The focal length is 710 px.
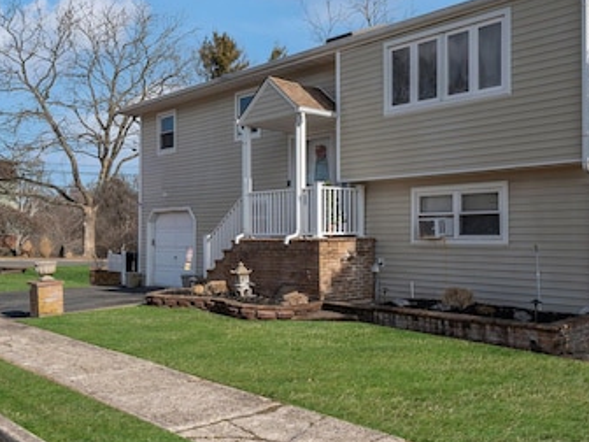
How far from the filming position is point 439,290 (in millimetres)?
12214

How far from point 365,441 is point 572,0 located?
7519mm

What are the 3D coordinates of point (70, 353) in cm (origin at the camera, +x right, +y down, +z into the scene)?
(-286, 171, 934)

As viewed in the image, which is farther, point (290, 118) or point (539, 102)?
point (290, 118)

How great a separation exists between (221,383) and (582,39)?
22.5 ft

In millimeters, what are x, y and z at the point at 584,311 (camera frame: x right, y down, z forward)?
(4209, 1308, 9948)

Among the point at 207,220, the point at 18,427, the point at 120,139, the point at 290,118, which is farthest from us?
the point at 120,139

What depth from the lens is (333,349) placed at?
901 centimetres

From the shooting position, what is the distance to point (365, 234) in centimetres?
1357

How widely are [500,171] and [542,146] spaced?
95cm

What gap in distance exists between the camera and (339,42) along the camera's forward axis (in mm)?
13439

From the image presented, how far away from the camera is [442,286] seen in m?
12.2

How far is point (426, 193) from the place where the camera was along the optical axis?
41.0 ft

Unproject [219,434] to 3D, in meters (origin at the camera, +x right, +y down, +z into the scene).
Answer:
(-0.58, 1.67, 5.58)

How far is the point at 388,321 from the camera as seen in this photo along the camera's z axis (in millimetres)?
11023

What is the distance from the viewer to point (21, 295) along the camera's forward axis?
18003 millimetres

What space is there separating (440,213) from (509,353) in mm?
4036

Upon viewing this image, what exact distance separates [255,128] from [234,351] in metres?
7.46

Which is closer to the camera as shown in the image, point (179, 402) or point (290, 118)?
point (179, 402)

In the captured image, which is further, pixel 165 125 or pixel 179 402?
pixel 165 125

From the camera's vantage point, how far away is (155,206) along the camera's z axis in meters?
19.7

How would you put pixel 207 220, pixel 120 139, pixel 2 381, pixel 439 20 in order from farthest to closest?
1. pixel 120 139
2. pixel 207 220
3. pixel 439 20
4. pixel 2 381

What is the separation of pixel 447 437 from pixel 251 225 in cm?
952
